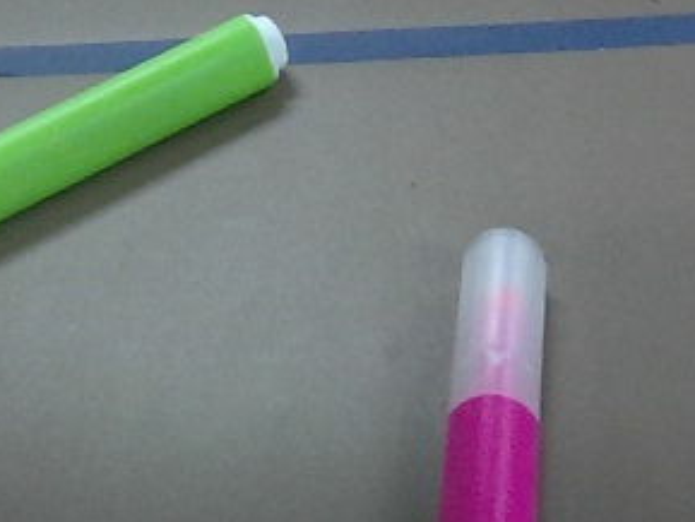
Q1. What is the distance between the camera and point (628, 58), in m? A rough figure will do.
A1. The depth is 0.25 meters.

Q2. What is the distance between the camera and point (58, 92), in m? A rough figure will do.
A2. The depth is 0.26 meters.

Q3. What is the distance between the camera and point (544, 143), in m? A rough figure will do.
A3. The depth is 0.23 meters.

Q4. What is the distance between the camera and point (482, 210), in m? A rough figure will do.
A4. The depth is 0.22 meters.

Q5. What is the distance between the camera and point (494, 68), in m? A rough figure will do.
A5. The depth is 0.25 meters.

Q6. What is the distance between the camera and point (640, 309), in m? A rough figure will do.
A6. The depth is 0.21 meters.

